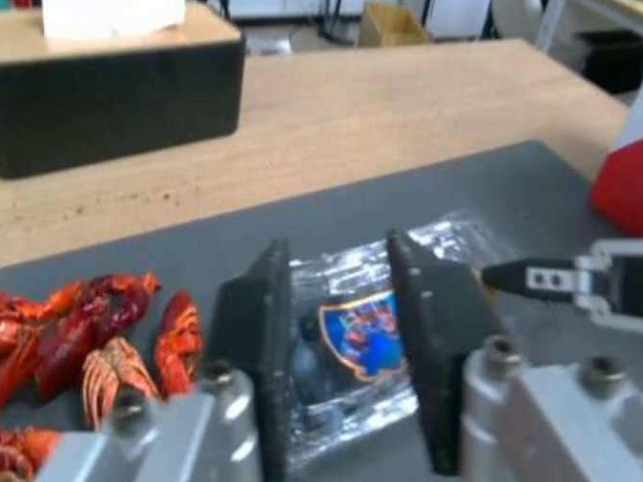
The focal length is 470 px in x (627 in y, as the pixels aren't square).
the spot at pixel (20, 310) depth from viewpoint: 10.8 in
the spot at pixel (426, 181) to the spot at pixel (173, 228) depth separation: 4.3 in
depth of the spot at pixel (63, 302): 11.5 in
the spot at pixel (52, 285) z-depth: 12.7 in
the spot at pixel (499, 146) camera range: 22.4 in
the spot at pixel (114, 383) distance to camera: 9.8 in
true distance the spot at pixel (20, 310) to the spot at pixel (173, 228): 5.1 in
